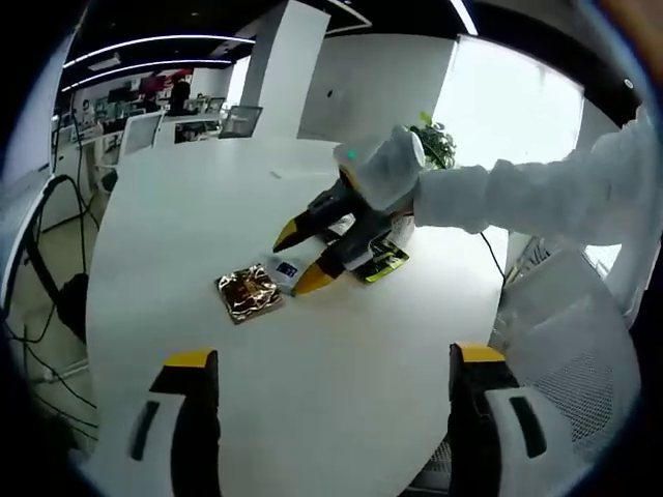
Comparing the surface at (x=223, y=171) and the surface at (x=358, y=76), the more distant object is the surface at (x=358, y=76).
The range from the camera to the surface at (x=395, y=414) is 6.0 in.
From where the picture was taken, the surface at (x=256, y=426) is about 4.8 in away.
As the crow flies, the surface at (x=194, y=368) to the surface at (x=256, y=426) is 4.0 in.
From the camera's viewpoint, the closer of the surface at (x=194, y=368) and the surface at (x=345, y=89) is the surface at (x=194, y=368).
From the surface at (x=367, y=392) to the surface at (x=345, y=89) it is 144.2 in.
